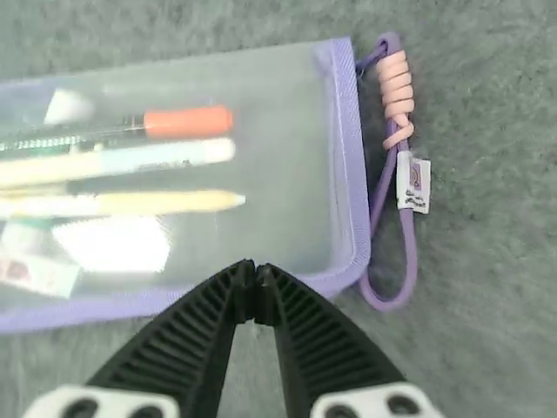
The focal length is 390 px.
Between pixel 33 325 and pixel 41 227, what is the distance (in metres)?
0.054

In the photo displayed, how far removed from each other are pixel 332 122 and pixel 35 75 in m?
0.175

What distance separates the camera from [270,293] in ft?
0.381

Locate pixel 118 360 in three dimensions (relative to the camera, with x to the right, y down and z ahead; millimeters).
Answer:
(-36, 33, 85)

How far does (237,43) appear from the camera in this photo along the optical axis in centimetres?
22.6

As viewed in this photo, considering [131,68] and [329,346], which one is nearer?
[329,346]

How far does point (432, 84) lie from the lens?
0.220m

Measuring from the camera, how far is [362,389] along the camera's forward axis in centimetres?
8.0

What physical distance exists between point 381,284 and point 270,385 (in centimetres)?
8.0

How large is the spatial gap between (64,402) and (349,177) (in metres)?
0.171

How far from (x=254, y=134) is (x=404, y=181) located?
0.086m

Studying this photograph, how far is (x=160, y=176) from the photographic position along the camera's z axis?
0.221 m

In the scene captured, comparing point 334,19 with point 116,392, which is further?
point 334,19

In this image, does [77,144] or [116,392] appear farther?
[77,144]

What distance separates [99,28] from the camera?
229mm

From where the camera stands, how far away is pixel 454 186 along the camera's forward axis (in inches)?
8.49

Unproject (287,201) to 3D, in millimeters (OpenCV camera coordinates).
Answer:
(1, -4, 219)

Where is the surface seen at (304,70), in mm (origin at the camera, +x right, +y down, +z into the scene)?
(10, -79, 224)

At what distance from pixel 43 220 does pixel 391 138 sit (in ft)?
0.645

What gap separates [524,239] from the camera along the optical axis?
21.2 cm

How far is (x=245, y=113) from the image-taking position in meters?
0.223
